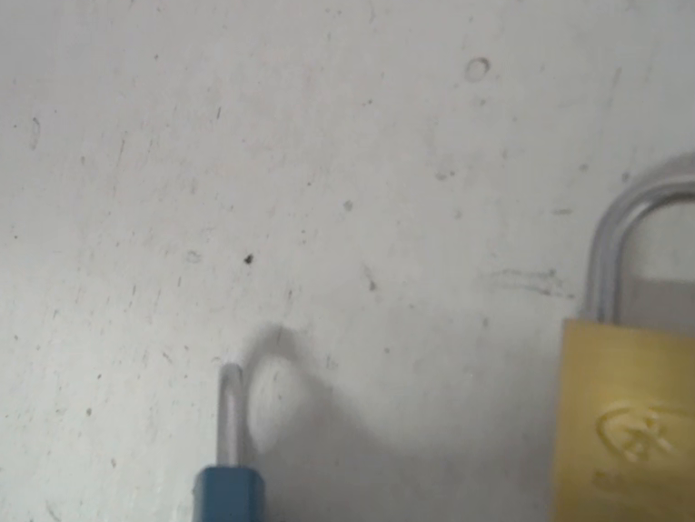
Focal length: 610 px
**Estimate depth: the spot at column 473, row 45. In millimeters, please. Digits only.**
100

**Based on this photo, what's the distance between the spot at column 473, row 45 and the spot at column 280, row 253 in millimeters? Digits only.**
45

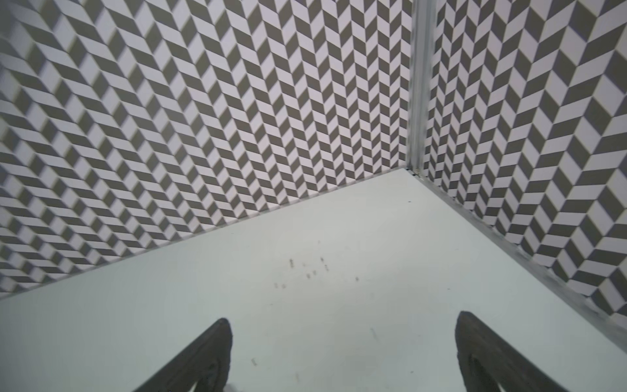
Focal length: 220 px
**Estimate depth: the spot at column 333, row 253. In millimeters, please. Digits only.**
369

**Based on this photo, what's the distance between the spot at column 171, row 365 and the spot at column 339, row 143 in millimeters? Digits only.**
468

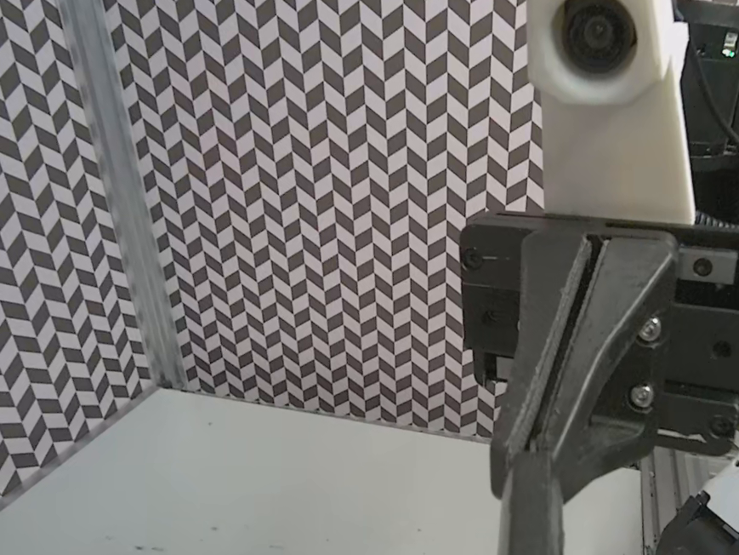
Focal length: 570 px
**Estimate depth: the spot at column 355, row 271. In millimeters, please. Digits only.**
816

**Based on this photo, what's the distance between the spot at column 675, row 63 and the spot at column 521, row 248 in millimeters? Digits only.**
63

